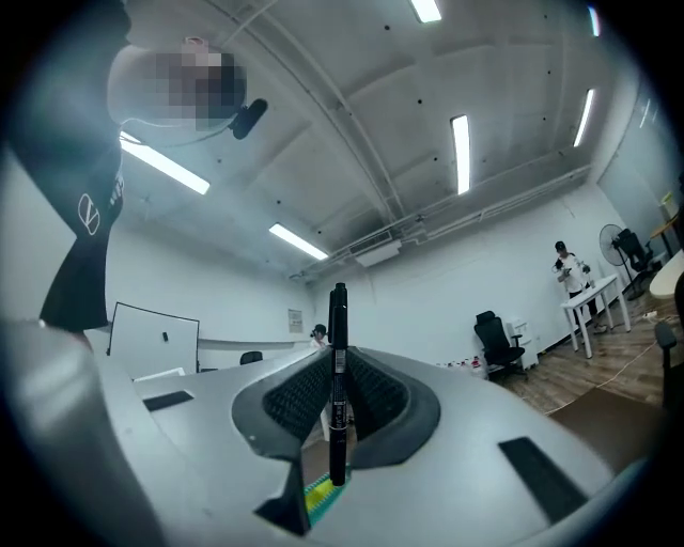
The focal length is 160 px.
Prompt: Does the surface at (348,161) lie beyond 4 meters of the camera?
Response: no

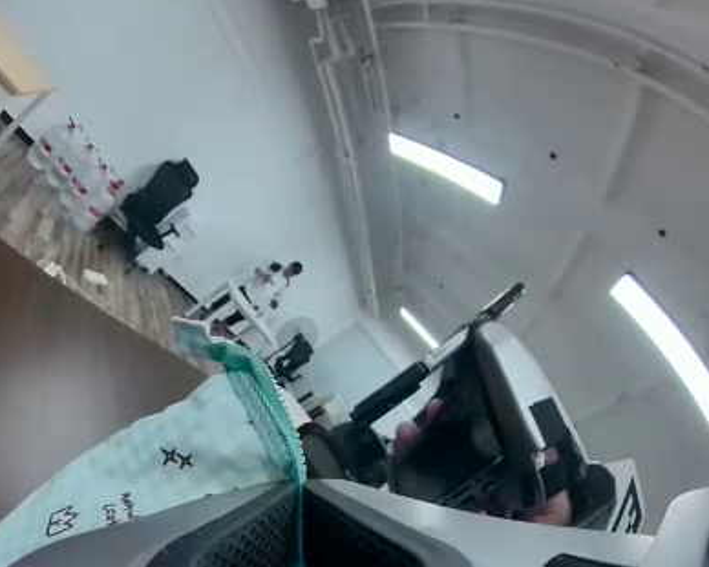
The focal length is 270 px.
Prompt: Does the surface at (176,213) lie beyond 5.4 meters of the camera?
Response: no

